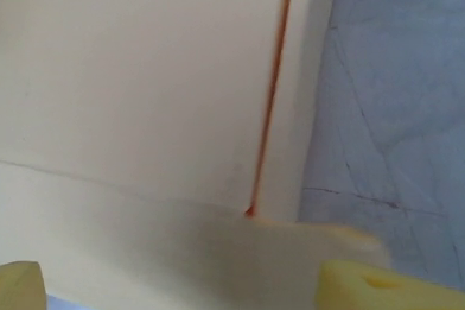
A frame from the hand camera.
In the image, the sideways direction away from the creases at pixel [278, 59] for the gripper is left.
Gripper direction (vertical, image) to get away from the creases at pixel [278, 59]: down.
With the camera unmoved, the horizontal direction the box at pixel [119, 24] must move in to be centred is right.
